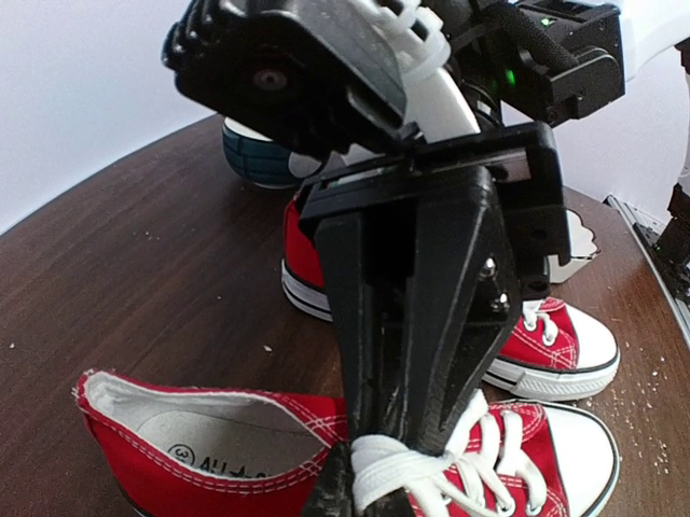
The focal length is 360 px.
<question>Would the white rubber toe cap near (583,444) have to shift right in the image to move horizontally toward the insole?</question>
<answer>no</answer>
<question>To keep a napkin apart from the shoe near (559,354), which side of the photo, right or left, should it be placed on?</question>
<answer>left</answer>
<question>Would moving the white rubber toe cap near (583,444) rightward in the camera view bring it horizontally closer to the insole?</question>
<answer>no</answer>
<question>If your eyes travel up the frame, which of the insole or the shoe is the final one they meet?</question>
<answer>the shoe</answer>
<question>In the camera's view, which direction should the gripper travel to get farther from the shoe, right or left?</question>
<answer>left</answer>
